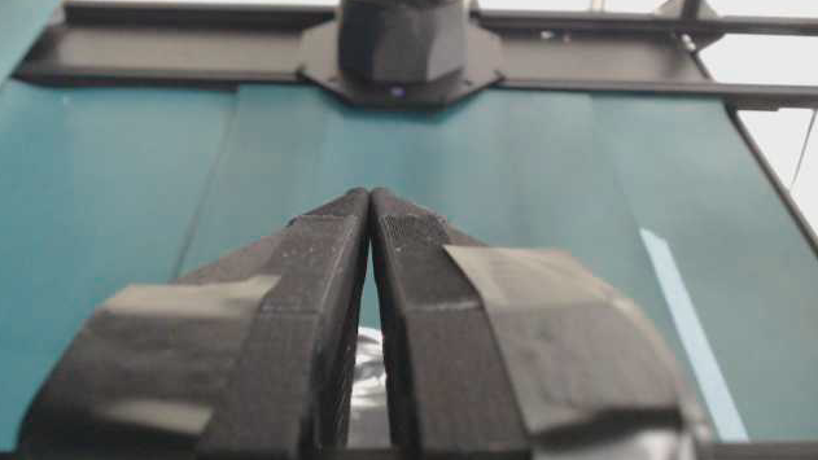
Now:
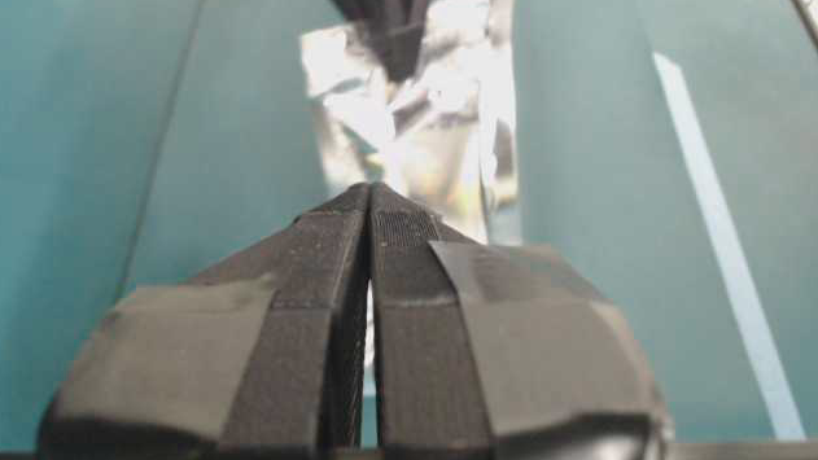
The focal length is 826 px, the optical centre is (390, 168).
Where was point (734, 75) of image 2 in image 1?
[719, 248]
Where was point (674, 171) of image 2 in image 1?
[667, 339]
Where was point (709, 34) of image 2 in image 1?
[692, 210]
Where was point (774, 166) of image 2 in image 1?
[765, 334]
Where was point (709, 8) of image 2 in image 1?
[691, 187]
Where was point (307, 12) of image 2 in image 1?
[309, 191]
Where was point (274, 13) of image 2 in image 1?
[277, 193]
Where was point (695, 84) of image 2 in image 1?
[682, 257]
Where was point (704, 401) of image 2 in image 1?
out of view
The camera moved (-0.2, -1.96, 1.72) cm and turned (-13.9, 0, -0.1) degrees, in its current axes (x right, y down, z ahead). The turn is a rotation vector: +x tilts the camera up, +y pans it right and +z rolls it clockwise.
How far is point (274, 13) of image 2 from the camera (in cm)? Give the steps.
Same point in image 1: (277, 193)
Lens distortion: small
With the camera's turn undone = (277, 193) rotated by (13.9, 0, 0.1) degrees = (275, -10)
Disparity in y = -10 - 13 = -23 px
Pixels from centre = -10 - 168 = -178 px
Depth = (focal length × move down - pixels from centre × move ahead) / disparity = (826 × (-1.96) - (-178) × 1.72) / (-23) = (-1618.96 - (-306.16)) / (-23) = -1312.8 / (-23) = 57.1 cm
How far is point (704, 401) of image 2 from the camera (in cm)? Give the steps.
Same point in image 1: out of view, so can't triangulate
Depth ≈ 37.4 cm
